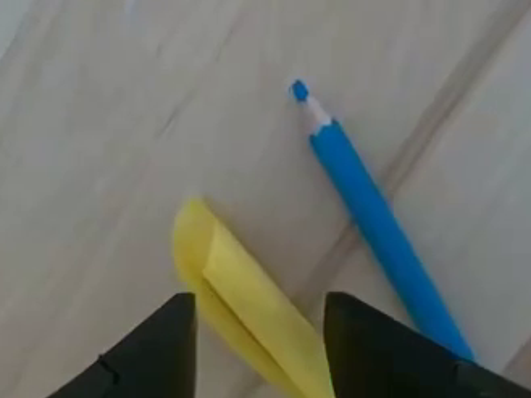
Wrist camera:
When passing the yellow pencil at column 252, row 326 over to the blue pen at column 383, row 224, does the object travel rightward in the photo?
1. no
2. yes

2. yes

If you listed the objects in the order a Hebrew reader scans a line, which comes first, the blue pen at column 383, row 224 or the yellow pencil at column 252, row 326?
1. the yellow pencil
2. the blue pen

2. the blue pen

